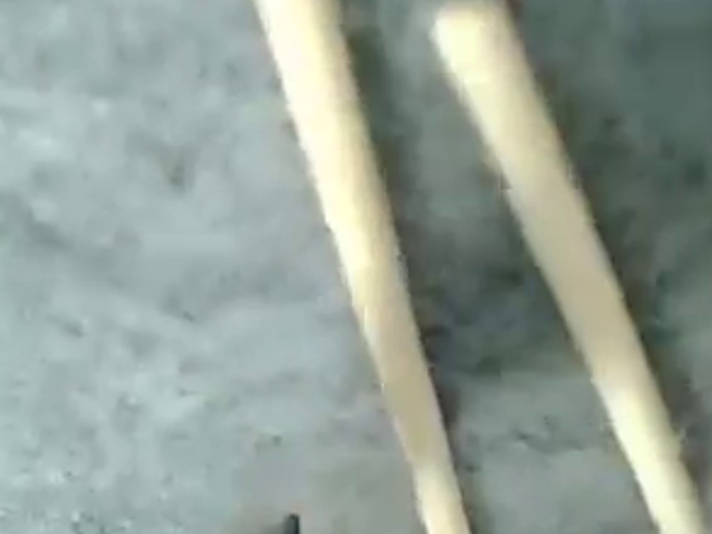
the shorter-reaching stick seen at (x=346, y=214) depth estimate (millimetres): 109
the spot at (x=453, y=110) depth estimate (millimetres): 100
greater camera distance (the spot at (x=171, y=292), the spot at (x=100, y=413)): spot at (x=100, y=413)
distance from camera to the spot at (x=382, y=469) (millimetres): 143
nearer item, the spot at (x=232, y=510) vs the spot at (x=701, y=367): spot at (x=701, y=367)
dist the shorter-reaching stick seen at (x=346, y=214) to the spot at (x=382, y=469) (millimetres): 47
the spot at (x=307, y=100) depth (millimetres): 99
